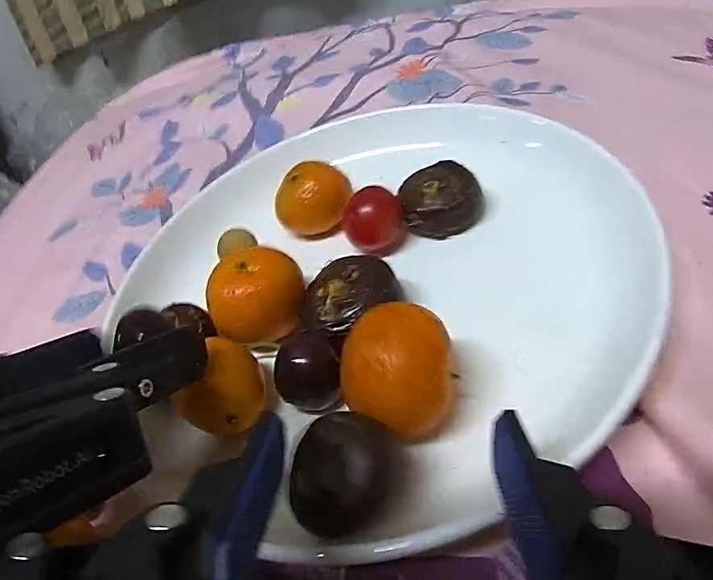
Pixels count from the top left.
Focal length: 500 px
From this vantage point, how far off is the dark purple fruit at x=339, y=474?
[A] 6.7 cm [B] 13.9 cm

B

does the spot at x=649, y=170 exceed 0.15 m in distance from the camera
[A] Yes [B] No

A

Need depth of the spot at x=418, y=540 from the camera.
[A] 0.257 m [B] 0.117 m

B

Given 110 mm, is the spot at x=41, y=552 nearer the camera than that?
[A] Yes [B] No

A

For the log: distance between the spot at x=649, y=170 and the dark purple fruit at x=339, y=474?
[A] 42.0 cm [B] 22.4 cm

B

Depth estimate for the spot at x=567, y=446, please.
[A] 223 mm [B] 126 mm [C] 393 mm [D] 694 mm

B

